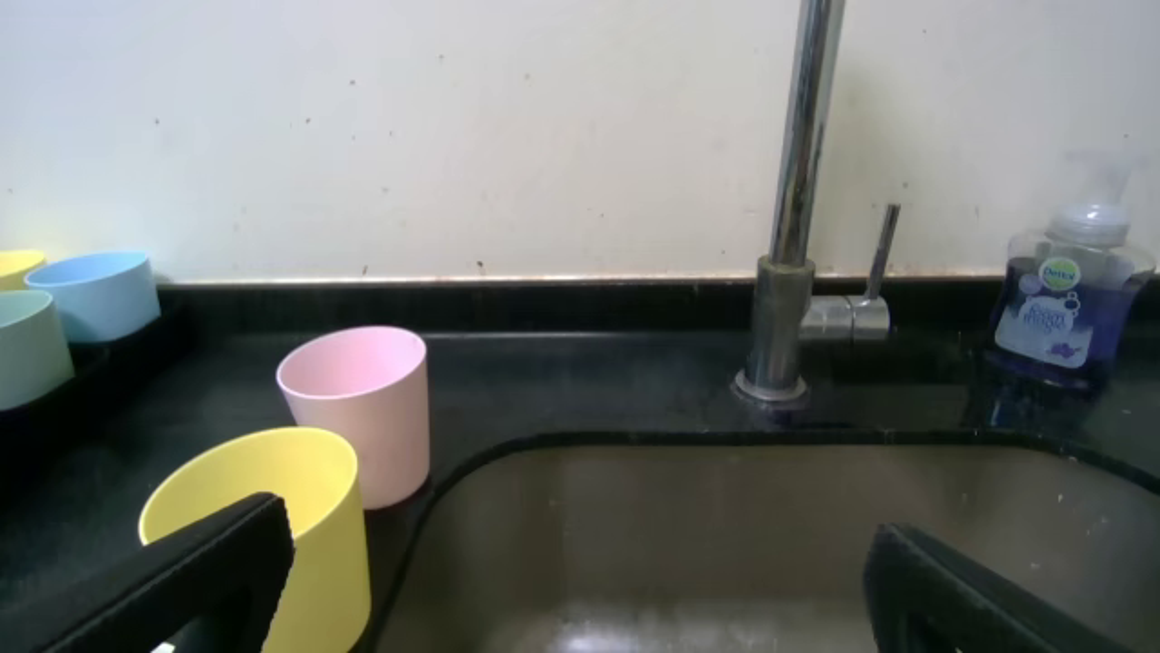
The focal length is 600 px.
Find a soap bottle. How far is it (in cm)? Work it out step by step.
Pixel: (1077, 271)
Edges: (1040, 379), (1115, 155)
Apparent span = √((1115 - 1040)² + (379 - 155)²) = 236 px
Real span ≈ 17.0 cm
Depth = focal length · real span / apparent span = 600 · 17.0 / 236 = 43.2 cm
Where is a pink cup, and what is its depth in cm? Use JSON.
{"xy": [352, 378], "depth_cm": 34.5}
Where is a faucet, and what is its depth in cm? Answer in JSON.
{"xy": [794, 316], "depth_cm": 41.4}
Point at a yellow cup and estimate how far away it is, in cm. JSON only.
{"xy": [296, 463], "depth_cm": 26.6}
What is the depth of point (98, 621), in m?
0.06
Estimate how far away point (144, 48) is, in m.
0.48
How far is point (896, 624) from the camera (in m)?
0.09
